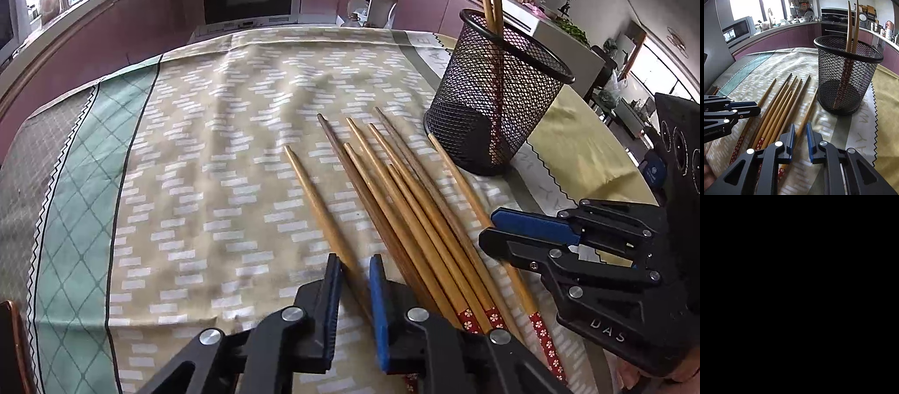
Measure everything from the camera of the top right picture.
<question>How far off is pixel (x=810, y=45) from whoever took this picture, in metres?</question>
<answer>Around 1.737 metres.</answer>
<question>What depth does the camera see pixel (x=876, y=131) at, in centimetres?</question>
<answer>Around 10.1 centimetres.</answer>
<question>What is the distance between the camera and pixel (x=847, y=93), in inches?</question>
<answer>Around 4.0 inches.</answer>
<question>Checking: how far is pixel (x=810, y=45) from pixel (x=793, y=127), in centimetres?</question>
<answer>Around 199.6 centimetres.</answer>
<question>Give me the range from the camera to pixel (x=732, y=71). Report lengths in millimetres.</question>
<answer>Around 315 millimetres.</answer>
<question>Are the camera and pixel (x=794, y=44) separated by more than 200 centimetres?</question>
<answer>No.</answer>
